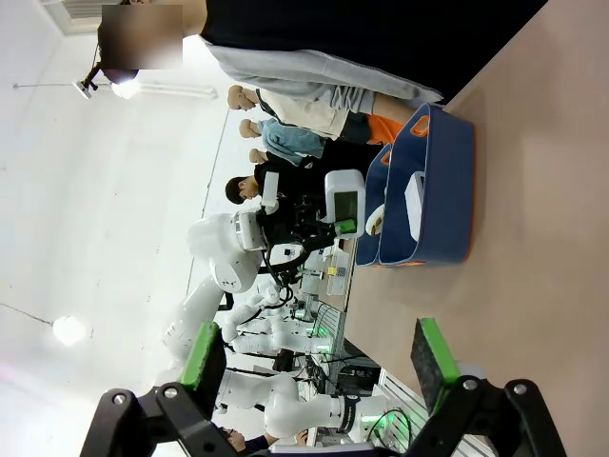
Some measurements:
Query: Say how far the surface at (x=108, y=94) is from the surface at (x=34, y=299). Measure in m. Round it. Reply in plain English.
Result: In the real scene, the surface at (x=108, y=94) and the surface at (x=34, y=299) are separated by 3.1 m, point to point.
Query: Which is closer to where the photo was taken from, the surface at (x=108, y=94) or the surface at (x=489, y=222)? Reply in plain English.
Result: Looking at the surface at (x=108, y=94) and the surface at (x=489, y=222), the camera sits closer to the surface at (x=489, y=222).
Query: How far does the camera sit from the surface at (x=34, y=299)? Measure in m. Round it. Reply in plain English.
Result: In this image, the depth of the surface at (x=34, y=299) is roughly 3.7 m.
